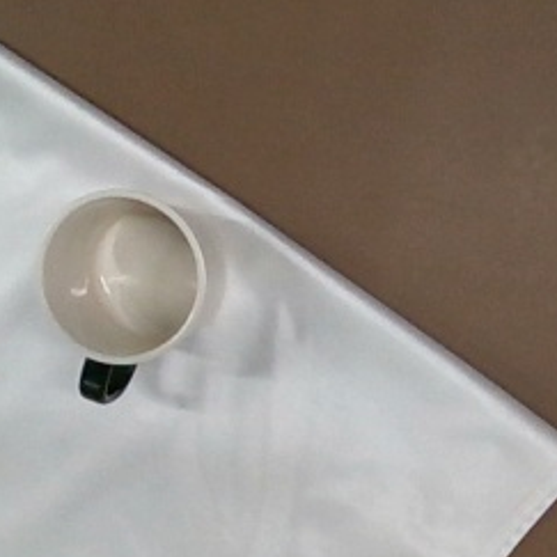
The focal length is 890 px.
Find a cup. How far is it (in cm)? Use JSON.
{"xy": [122, 255], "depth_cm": 56.5}
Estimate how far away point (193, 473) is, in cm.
58.4
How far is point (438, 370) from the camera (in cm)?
57.1
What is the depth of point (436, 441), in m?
0.578
